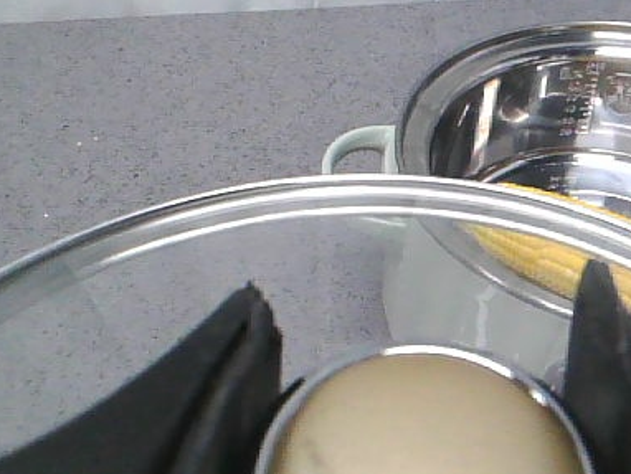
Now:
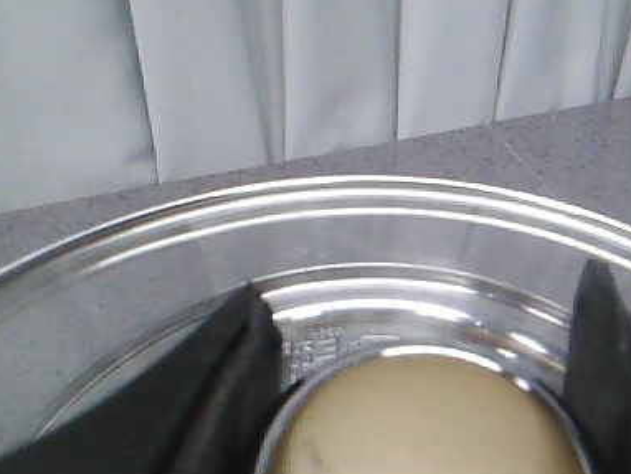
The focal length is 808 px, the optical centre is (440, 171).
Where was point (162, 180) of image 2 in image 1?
out of view
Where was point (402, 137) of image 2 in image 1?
out of view
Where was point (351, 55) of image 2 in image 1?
out of view
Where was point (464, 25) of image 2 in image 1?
out of view
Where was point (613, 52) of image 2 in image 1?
out of view
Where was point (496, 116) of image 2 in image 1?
out of view
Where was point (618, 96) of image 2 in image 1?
out of view
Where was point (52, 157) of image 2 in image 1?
out of view
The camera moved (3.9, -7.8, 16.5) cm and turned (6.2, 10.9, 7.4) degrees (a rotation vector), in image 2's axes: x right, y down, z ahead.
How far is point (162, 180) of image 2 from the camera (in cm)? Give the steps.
Match in image 1: out of view, so can't triangulate
Estimated depth: about 60.2 cm
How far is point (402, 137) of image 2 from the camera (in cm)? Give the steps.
Match in image 1: out of view, so can't triangulate
Estimated depth: about 68.0 cm
